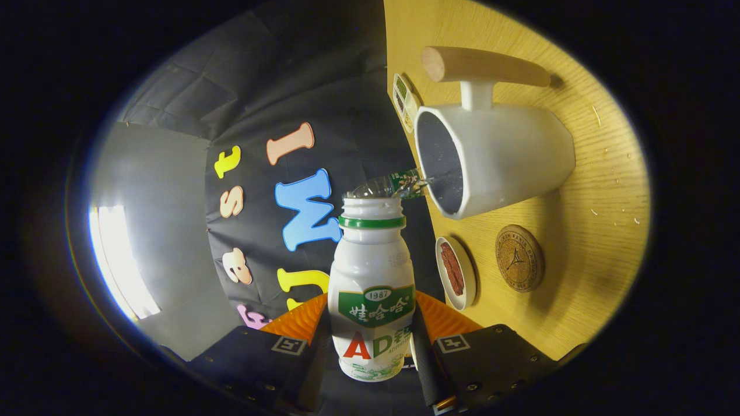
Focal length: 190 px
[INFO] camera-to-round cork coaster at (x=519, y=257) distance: 17.4cm
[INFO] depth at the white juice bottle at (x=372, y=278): 9.3cm
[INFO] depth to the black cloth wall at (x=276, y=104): 90.1cm
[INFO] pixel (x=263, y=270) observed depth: 83.8cm
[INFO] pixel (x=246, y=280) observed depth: 85.1cm
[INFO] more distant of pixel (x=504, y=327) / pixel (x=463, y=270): Pixel (x=463, y=270)
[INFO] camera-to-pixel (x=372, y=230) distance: 9.9cm
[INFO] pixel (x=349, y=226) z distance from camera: 10.3cm
